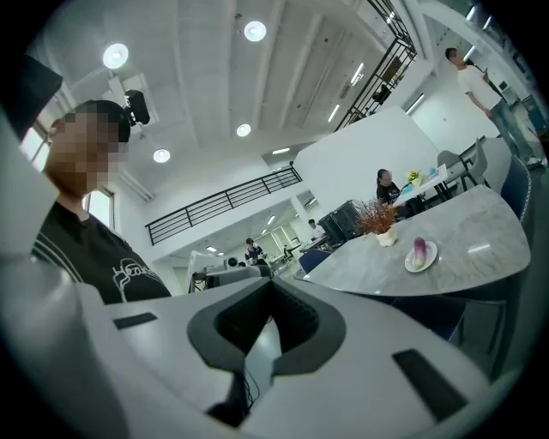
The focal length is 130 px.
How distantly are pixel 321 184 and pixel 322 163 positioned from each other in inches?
32.59

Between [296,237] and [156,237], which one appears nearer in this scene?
[156,237]

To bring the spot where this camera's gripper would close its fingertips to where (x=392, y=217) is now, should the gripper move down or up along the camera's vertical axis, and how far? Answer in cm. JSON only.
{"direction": "up", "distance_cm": 4.8}

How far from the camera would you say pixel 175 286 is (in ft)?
13.81

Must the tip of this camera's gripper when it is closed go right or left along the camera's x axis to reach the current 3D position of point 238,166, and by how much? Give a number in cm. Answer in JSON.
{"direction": "left", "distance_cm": 145.9}

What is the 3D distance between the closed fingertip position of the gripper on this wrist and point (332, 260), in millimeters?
1081

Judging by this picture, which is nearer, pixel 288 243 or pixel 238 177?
pixel 238 177

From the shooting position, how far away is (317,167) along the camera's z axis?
451.2cm

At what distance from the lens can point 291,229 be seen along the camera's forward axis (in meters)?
7.81

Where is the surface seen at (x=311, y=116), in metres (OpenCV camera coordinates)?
(2.253, -5.784, 6.220)

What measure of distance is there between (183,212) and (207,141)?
3327mm

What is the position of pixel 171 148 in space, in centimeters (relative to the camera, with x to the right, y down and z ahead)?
(-417.9, -278.7, 417.0)

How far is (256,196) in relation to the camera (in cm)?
505.0

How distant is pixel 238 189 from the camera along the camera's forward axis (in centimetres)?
498.6

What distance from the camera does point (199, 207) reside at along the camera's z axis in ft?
14.41

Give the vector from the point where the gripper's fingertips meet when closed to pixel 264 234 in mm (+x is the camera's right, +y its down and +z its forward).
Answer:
(-464, 1001, 7356)

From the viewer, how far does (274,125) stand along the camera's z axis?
6222 mm

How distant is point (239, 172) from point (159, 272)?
5.21 m

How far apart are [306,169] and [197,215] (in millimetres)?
4613

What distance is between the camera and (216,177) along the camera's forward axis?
16.201 ft

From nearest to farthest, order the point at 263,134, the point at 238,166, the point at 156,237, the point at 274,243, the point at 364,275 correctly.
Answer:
the point at 364,275 < the point at 156,237 < the point at 238,166 < the point at 263,134 < the point at 274,243

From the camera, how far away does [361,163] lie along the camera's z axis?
298.0 cm

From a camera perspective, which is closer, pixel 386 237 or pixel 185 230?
pixel 386 237

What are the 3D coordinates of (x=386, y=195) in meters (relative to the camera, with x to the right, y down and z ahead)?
(1.845, -0.332, 1.696)

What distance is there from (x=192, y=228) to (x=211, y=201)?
3.874 feet

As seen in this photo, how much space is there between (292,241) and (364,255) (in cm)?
701.4

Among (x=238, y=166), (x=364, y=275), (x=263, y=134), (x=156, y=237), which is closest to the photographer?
(x=364, y=275)
